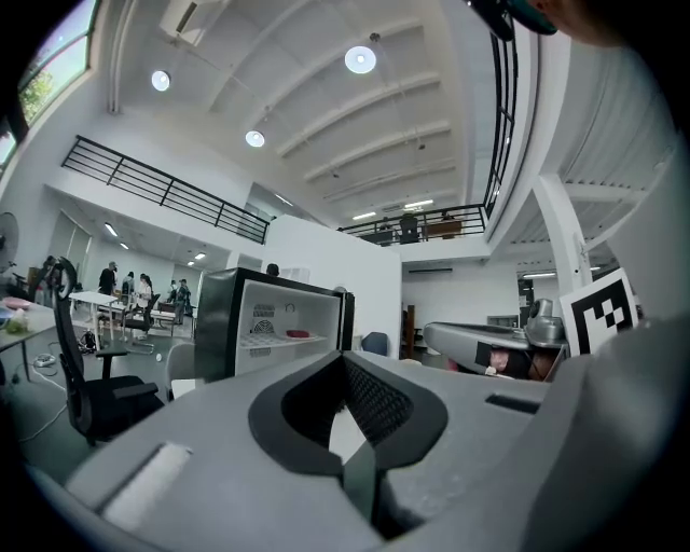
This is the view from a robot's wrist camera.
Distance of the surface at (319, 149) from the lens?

4.55 m.

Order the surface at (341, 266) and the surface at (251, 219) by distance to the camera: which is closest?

The surface at (341, 266).

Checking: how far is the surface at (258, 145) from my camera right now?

3.34 m.

